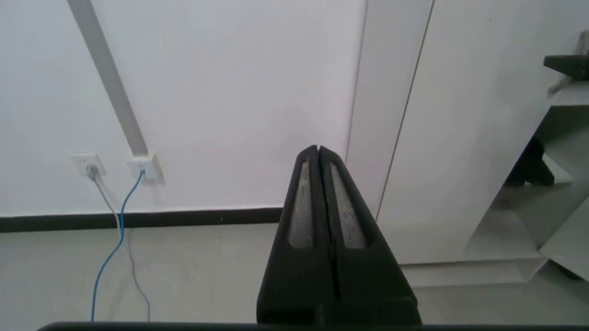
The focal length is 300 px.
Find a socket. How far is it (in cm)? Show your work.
Position in the image: (83, 159)
Edges: (74, 164), (101, 164)
Apparent size = 101 - 74 = 27 px
Actual size ~ 6.1 cm
Depth = focal length * actual size / apparent size = 300 * 6.1 / 27 = 67.8 cm
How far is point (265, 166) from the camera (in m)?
0.730
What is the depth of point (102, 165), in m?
0.690
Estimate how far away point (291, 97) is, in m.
0.626
